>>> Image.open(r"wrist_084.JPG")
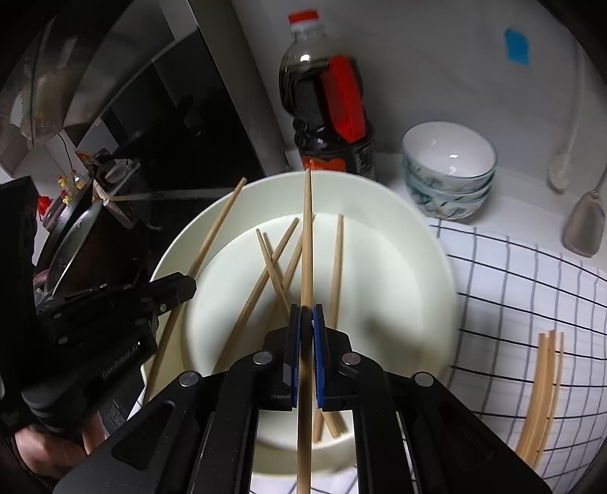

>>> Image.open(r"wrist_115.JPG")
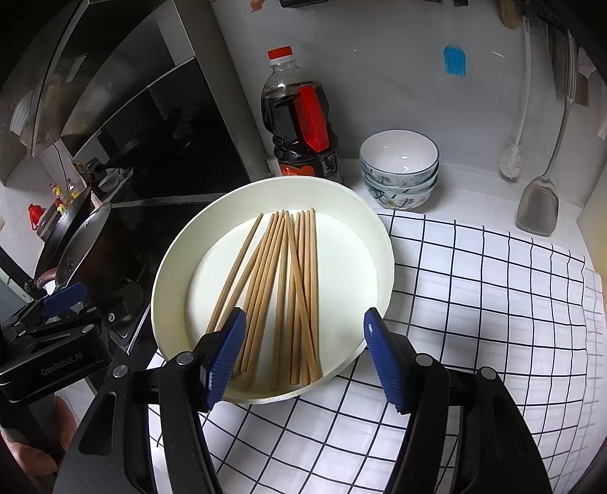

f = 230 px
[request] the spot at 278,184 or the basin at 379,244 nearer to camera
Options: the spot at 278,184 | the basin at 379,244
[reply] the basin at 379,244
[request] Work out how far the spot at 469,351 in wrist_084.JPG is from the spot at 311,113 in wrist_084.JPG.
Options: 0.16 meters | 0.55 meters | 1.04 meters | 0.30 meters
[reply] 0.30 meters
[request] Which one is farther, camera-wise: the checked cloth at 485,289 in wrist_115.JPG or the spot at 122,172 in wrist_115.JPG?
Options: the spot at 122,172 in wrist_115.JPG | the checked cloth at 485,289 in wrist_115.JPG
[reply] the spot at 122,172 in wrist_115.JPG
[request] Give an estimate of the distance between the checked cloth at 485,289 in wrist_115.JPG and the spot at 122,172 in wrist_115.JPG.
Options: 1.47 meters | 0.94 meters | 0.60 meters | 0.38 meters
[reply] 1.47 meters
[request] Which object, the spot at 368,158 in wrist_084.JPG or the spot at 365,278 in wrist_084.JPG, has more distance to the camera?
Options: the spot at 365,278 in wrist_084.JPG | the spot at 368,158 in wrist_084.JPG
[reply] the spot at 368,158 in wrist_084.JPG
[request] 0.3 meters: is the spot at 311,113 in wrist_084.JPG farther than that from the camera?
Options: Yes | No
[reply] No
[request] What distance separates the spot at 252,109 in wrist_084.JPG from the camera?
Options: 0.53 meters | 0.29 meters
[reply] 0.29 meters
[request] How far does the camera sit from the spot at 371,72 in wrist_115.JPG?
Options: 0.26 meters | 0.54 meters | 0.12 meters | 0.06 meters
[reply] 0.26 meters
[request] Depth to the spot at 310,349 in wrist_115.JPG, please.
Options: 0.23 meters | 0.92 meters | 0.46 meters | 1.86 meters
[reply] 0.23 meters
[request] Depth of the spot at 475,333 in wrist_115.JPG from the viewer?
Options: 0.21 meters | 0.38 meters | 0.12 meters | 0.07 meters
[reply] 0.21 meters
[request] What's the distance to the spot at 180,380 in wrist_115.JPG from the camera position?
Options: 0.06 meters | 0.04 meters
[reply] 0.06 meters
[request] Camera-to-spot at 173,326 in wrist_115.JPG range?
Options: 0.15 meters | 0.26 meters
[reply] 0.26 meters
